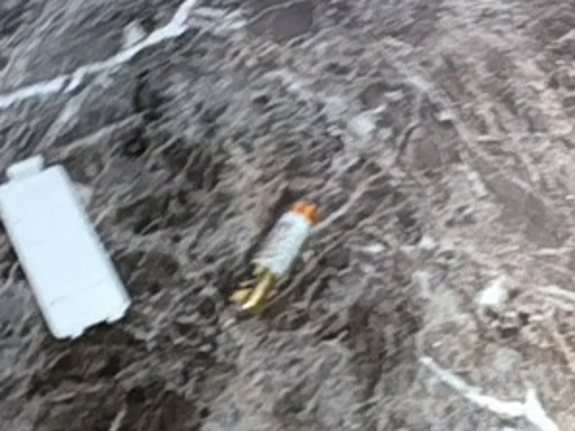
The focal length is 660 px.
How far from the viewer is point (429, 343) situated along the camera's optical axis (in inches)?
8.57

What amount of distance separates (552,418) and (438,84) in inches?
5.60

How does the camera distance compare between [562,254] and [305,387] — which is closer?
[305,387]

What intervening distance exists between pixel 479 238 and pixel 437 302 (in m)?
0.034

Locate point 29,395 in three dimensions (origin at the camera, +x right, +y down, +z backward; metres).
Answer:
(-0.072, 0.053, -0.177)

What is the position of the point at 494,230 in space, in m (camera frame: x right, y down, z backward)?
(0.079, 0.007, -0.246)

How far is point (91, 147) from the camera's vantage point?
220 millimetres

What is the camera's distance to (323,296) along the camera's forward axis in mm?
216

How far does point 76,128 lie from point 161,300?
0.229ft

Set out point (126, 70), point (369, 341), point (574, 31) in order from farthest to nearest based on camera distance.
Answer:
1. point (574, 31)
2. point (126, 70)
3. point (369, 341)

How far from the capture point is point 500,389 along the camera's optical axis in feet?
0.709

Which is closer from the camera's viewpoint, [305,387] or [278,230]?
[305,387]

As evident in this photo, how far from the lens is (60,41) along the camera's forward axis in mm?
238

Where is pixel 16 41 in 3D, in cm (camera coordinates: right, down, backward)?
(-10.3, -6.6, -23.3)

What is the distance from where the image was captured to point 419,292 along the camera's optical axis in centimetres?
22.6

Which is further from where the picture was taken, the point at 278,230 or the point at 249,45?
the point at 249,45

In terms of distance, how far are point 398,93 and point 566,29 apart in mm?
124

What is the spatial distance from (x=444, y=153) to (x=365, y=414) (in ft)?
0.357

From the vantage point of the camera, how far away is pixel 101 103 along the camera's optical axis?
0.230 m

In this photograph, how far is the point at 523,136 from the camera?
0.899 ft

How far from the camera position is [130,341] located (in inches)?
7.57

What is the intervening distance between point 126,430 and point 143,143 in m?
0.098

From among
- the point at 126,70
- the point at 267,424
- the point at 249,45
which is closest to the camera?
the point at 267,424
